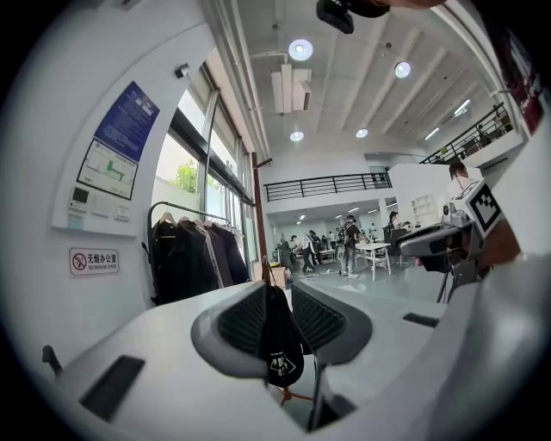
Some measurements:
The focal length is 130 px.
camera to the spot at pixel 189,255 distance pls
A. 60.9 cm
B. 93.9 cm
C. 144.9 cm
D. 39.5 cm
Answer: A.
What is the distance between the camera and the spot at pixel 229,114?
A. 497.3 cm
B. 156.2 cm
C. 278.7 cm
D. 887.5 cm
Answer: C.
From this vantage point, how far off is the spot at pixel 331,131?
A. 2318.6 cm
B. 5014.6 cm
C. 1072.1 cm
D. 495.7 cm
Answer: D.
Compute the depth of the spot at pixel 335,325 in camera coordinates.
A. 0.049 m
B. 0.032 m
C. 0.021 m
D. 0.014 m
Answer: A.
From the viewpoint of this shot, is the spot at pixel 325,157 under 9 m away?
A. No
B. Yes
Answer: B.
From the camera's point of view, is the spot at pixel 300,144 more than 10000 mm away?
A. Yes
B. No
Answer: B.
